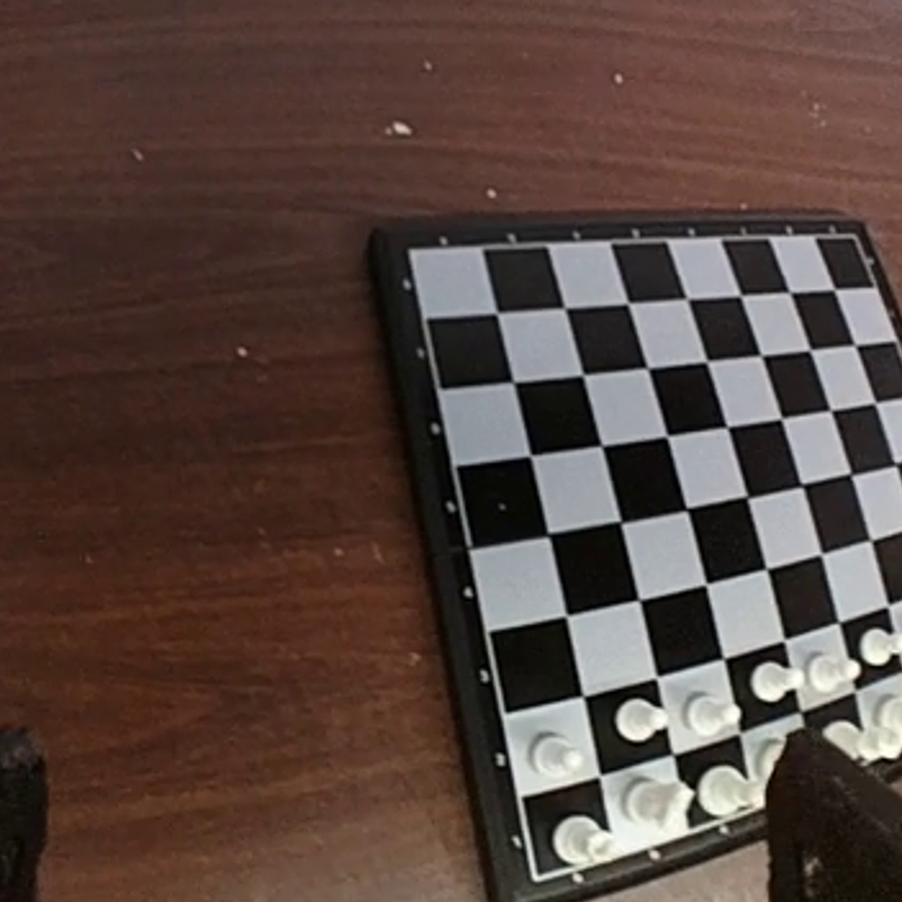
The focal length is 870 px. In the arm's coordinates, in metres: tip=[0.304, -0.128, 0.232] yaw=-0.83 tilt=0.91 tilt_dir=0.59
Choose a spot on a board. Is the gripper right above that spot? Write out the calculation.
Board: pixel (687, 471)
Where the gripper would land: (291, 760)
Error right in the image ≈ 0.158 m
Error up in the image ≈ 0.115 m
Image right, in the arm's axes = (cos(yaw), sin(yaw)) = (cos(-0.83), sin(-0.83)) = (0.675, -0.738)
Image up, in the arm's axes = (-sin(yaw), cos(yaw)) = (0.738, 0.675)
Move = error right · image right + error up · image up = 0.158 · (0.675, -0.738) + 0.115 · (0.738, 0.675) = (0.192, -0.039) m
Target = tip + move = (0.304, -0.128) + (0.192, -0.039) = (0.496, -0.167) m
Length of the move = √(0.192² + (-0.039)²) = 0.196 m
Lined up (within 0.02 m)? 0.196 ≥ 0.02, so no
